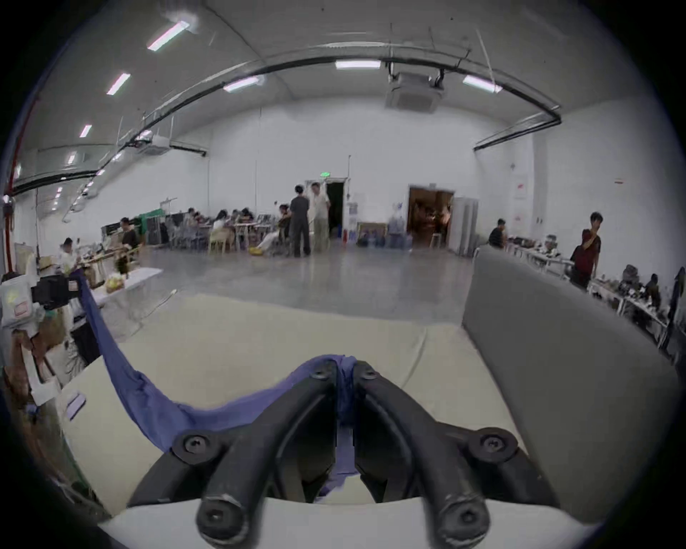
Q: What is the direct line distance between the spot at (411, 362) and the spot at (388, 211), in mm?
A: Roughly 6256 millimetres.
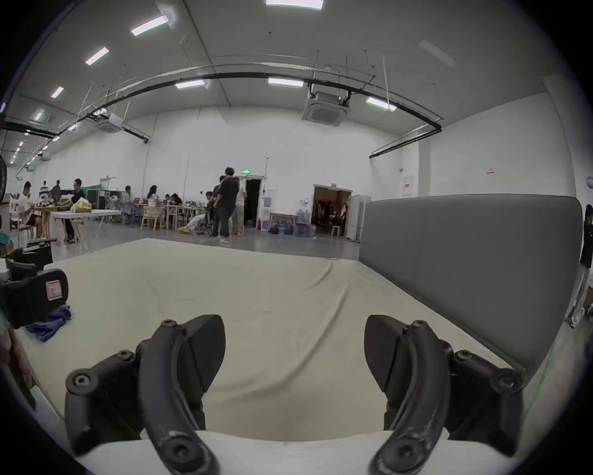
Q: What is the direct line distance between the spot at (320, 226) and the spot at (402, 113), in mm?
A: Roughly 6023 millimetres.
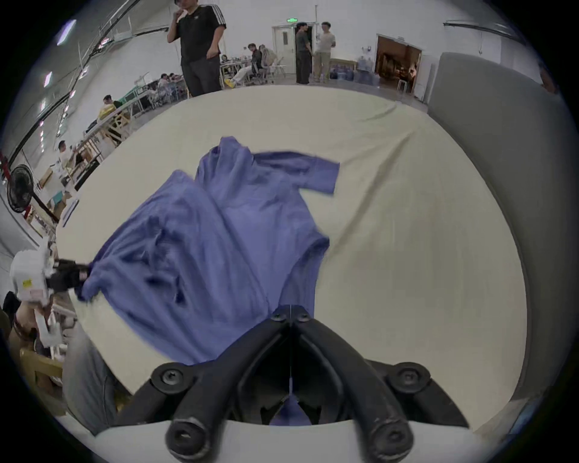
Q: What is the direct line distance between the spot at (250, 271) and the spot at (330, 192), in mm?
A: Roughly 185 millimetres.
